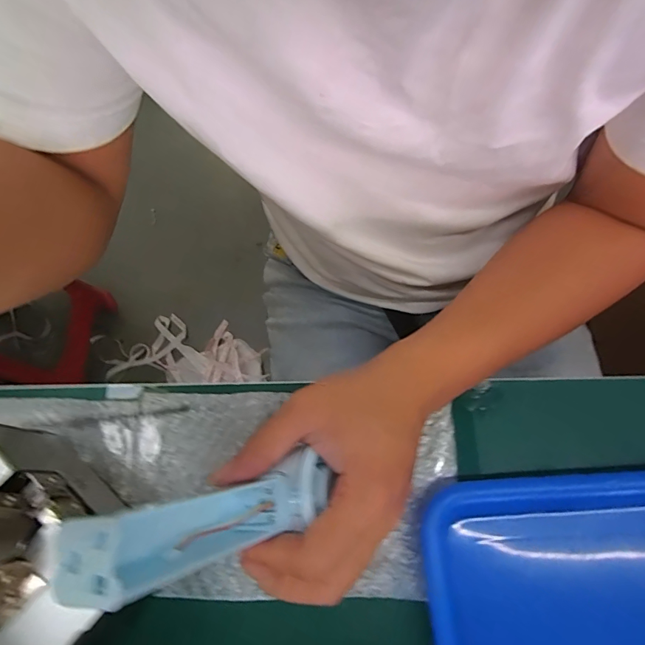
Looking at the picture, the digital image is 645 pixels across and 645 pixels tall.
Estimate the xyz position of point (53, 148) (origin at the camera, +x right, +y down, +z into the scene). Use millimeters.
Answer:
(-153, -99, 234)

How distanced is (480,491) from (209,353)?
899 millimetres

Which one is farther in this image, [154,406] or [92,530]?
[154,406]

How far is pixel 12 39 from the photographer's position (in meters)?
0.20

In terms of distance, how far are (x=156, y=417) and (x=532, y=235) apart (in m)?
0.30

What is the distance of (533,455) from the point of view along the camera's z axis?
570 millimetres

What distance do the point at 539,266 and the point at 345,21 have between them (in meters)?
0.19

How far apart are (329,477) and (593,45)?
23.5cm

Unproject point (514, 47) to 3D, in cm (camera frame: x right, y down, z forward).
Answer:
(8.4, -12.1, 18.1)

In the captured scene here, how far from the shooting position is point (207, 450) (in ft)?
0.92

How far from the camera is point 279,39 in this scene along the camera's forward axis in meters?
0.20

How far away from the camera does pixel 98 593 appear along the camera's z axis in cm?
12.7

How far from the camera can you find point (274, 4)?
186 mm

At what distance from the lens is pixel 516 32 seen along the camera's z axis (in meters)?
0.18

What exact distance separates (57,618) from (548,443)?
575 mm

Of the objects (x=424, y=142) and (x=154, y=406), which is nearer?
(x=424, y=142)

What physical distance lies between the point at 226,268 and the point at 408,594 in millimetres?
1056

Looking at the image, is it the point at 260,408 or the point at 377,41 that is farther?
the point at 260,408

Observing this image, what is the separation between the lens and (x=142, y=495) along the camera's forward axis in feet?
0.90

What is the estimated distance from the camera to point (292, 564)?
185mm

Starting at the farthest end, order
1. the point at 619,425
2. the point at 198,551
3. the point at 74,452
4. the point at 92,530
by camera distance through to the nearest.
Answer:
the point at 619,425 > the point at 74,452 > the point at 198,551 > the point at 92,530

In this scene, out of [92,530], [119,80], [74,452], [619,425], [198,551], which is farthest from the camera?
[619,425]

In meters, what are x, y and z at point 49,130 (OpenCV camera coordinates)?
(-0.150, -0.105, 0.226)
